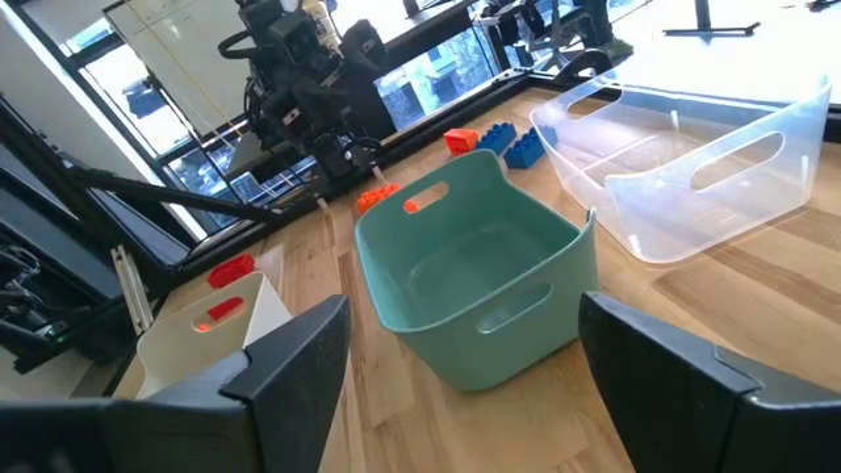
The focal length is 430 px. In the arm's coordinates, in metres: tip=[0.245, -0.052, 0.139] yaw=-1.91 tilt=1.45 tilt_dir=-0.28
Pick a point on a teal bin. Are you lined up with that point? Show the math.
Teal bin: at (480, 263)
Where the gripper would land if it went straight down: below the picture
Gap right in the picture ≈ -0.026 m
Gap up in the picture ≈ 0.248 m
Picture right, in the arm's axes = (cos(yaw), sin(yaw)) = (cos(-1.91), sin(-1.91)) = (-0.333, -0.943)
Picture up, in the arm's axes = (-sin(yaw), cos(yaw)) = (0.943, -0.333)
Move = gap right × picture right + gap up × picture up = -0.026 × (-0.333, -0.943) + 0.248 × (0.943, -0.333) = (0.243, -0.058) m
Target = tip + move = (0.245, -0.052) + (0.243, -0.058) = (0.488, -0.110) m
Length of the move = √(0.243² + (-0.058)²) = 0.250 m
Lined up (within 0.02 m)? 0.250 ≥ 0.02, so no
